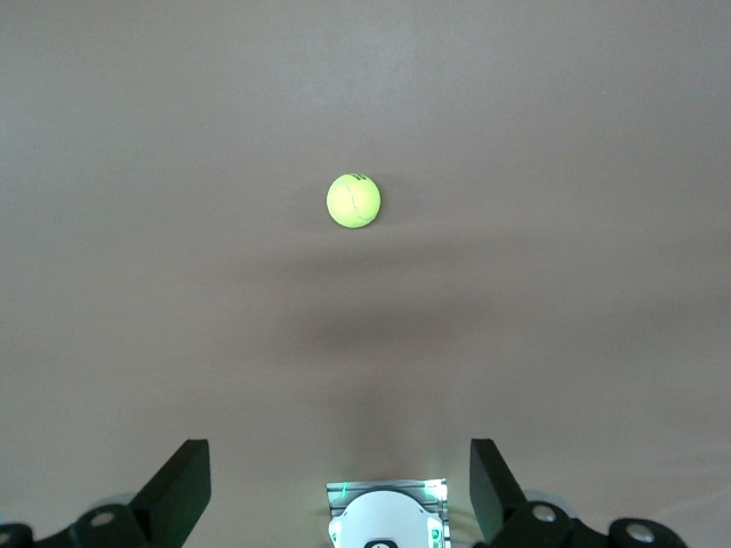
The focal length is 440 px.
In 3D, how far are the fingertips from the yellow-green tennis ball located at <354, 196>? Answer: Straight-line range from the fingertips to the yellow-green tennis ball located at <354, 196>: 389 mm.
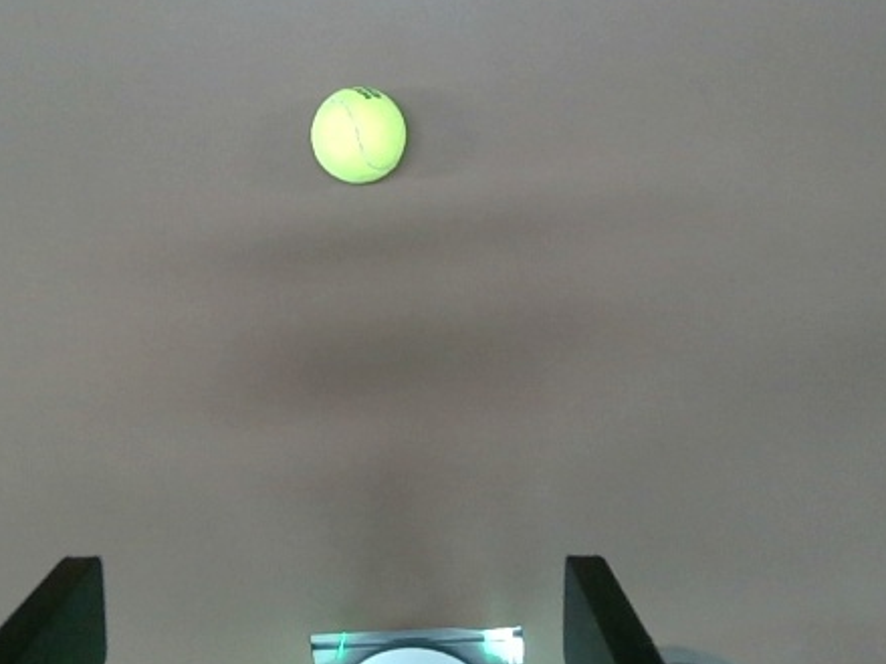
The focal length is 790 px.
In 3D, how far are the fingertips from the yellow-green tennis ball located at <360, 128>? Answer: Straight-line range from the fingertips to the yellow-green tennis ball located at <360, 128>: 390 mm.
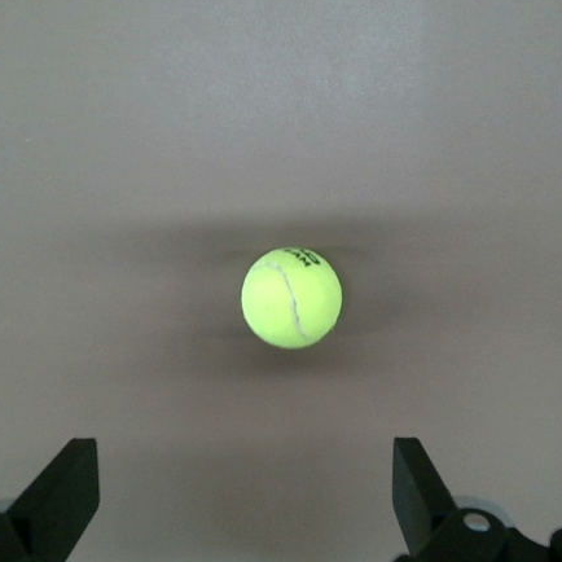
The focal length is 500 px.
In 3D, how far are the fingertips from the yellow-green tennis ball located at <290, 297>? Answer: Straight-line range from the fingertips to the yellow-green tennis ball located at <290, 297>: 150 mm.
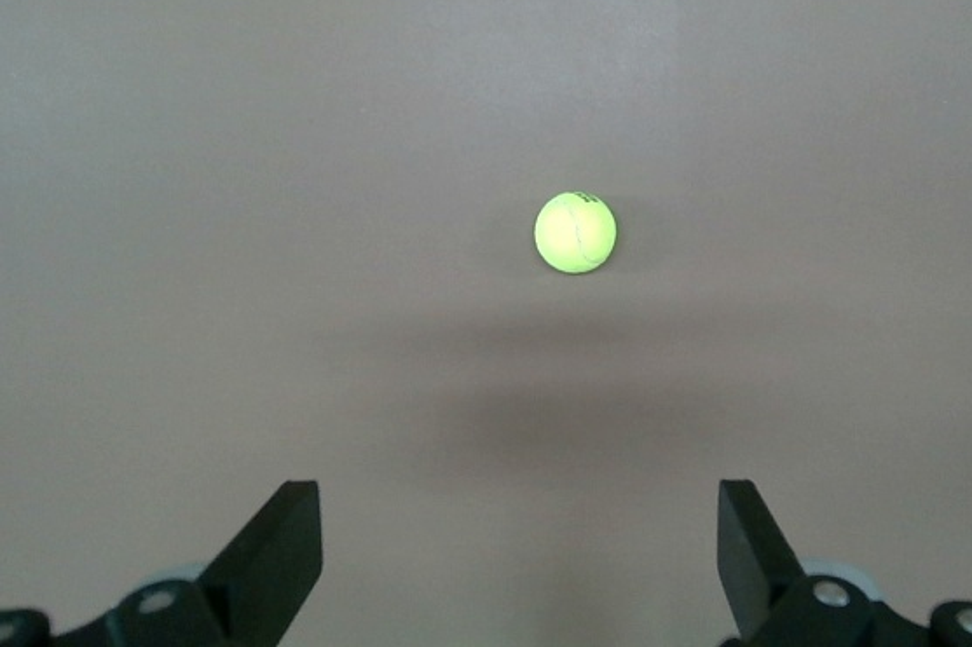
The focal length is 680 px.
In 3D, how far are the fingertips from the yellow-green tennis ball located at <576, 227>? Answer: Straight-line range from the fingertips to the yellow-green tennis ball located at <576, 227>: 369 mm.
